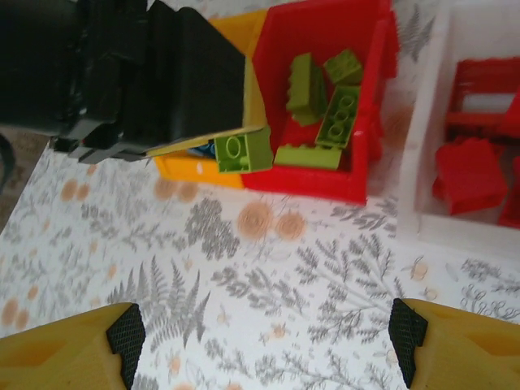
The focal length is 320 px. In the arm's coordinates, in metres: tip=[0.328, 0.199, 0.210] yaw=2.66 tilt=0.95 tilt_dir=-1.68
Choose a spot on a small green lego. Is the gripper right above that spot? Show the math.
Small green lego: pixel (344, 68)
Going straight down, the gripper lands at: (374, 327)
Error right in the image ≈ 0.012 m (measured parallel to the ground, though from here the point appears left of the landing spot)
Error up in the image ≈ 0.243 m
Image right, in the arm's axes = (cos(yaw), sin(yaw)) = (cos(2.66), sin(2.66)) = (-0.886, 0.463)
Image up, in the arm's axes = (-sin(yaw), cos(yaw)) = (-0.463, -0.886)
Move = error right × image right + error up × image up = 0.012 × (-0.886, 0.463) + 0.243 × (-0.463, -0.886) = (-0.123, -0.210) m
New position = tip + move = (0.328, 0.199) + (-0.123, -0.210) = (0.205, -0.011) m
Distance to move = √((-0.123)² + (-0.210)²) = 0.243 m
Lined up (within 0.02 m)? 0.243 ≥ 0.02, so no
